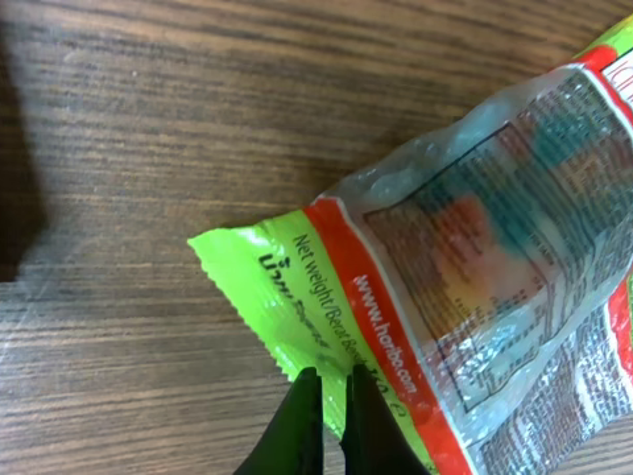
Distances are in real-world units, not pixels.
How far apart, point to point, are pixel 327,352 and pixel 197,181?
4.7 cm.
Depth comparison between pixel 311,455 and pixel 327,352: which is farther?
Pixel 327,352.
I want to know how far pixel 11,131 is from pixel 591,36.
14.0 cm.
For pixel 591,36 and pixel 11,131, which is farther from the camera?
Pixel 591,36.
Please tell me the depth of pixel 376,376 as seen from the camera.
9.5 cm.
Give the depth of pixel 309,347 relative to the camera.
9.5 cm.
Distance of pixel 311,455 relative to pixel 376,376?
2.8 cm.
